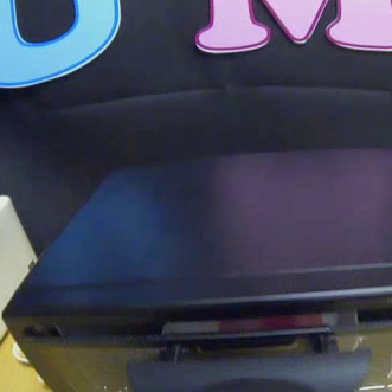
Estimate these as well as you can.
Looking at this photo, what's the depth of pixel <92, 378>?
Answer:
8.1 in
How much distance separates the camera from pixel <263, 170>?
Answer:
12.6 in
Estimate the distance between the camera and the closed toaster oven at <288, 292>.
Answer:
6.6 in
Range to pixel <347, 11>?
Answer:
21.8 in
How far away does pixel <159, 76> sit from the point where this was shot?
Answer:
24.1 in
In this picture, how far from the camera is pixel <180, 231>?
Answer:
9.5 in
